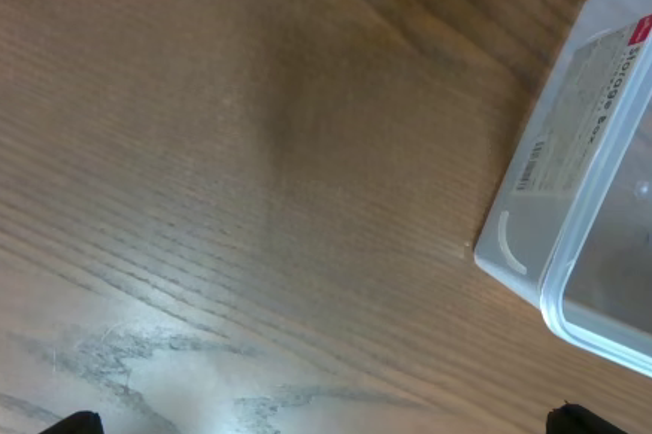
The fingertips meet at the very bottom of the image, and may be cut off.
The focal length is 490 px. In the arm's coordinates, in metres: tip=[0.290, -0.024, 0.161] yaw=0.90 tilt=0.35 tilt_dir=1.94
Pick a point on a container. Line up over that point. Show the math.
Container: pixel (582, 225)
Where the gripper would land: (284, 270)
Offset right in the picture ≈ 0.104 m
Offset up in the picture ≈ 0.033 m
Picture right, in the arm's axes = (cos(yaw), sin(yaw)) = (cos(0.90), sin(0.90)) = (0.622, 0.783)
Picture up, in the arm's axes = (-sin(yaw), cos(yaw)) = (-0.783, 0.622)
Move = offset right × picture right + offset up × picture up = 0.104 × (0.622, 0.783) + 0.033 × (-0.783, 0.622) = (0.039, 0.102) m
Goal = tip + move = (0.290, -0.024) + (0.039, 0.102) = (0.329, 0.078) m
Distance to move = √(0.039² + 0.102²) = 0.109 m
Lined up to begin with (within 0.02 m)? 0.109 ≥ 0.02, so no
